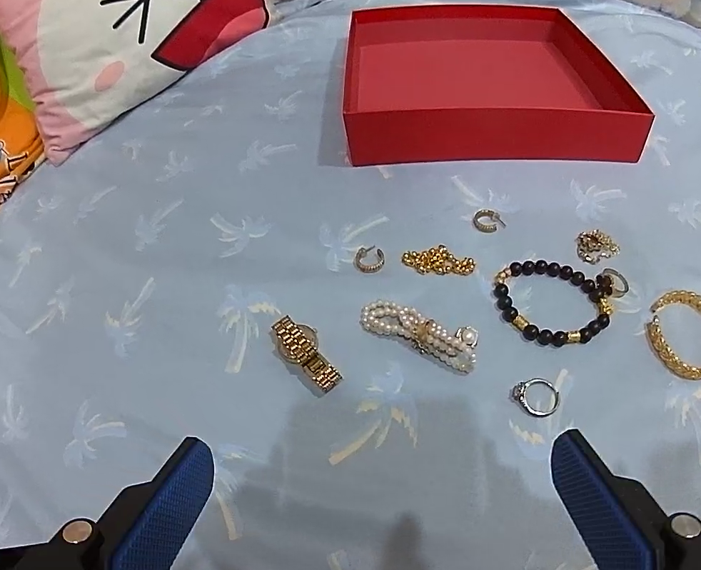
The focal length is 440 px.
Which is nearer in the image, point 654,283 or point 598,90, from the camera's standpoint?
point 654,283

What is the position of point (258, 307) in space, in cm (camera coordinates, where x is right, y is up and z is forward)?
(-5.5, -1.3, 25.9)

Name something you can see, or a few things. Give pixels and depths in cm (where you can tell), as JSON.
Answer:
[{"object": "pearl bracelet", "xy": [420, 337]}, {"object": "gold watch", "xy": [306, 354], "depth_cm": 22.7}, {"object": "cat-face pillow", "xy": [120, 33], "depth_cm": 40.0}, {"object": "black bead bracelet", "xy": [554, 304]}, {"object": "empty red box", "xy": [496, 132], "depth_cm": 29.2}, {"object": "gold bangle", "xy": [689, 333]}]

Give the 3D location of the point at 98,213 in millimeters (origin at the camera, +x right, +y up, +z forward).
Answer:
(-229, 67, 349)

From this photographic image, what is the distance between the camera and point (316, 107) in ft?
1.288

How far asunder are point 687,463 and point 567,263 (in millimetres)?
140

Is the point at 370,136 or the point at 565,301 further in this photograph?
the point at 370,136

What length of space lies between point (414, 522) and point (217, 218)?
243 millimetres

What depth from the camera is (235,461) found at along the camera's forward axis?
0.204 m

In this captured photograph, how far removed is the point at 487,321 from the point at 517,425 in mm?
62

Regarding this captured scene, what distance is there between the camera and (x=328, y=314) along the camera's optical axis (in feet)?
0.818

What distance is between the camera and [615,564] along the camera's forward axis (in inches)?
2.51

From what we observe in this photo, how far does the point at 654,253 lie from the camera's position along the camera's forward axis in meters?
0.243

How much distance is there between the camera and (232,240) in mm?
297

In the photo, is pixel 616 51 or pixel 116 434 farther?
pixel 616 51

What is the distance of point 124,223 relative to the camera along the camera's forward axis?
332 millimetres

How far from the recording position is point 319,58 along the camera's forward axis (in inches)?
18.25

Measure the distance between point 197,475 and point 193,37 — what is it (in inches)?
20.78
